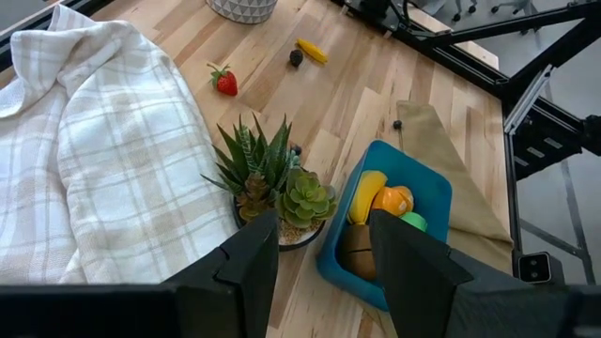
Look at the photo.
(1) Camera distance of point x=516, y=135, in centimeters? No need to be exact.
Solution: about 77 cm
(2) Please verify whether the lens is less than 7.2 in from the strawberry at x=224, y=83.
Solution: no
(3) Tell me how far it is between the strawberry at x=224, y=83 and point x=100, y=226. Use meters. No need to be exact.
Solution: about 0.24 m
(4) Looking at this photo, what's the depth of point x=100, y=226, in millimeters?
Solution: about 278 mm
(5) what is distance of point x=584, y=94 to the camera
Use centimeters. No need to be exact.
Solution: about 280 cm
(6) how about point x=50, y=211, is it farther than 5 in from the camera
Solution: yes
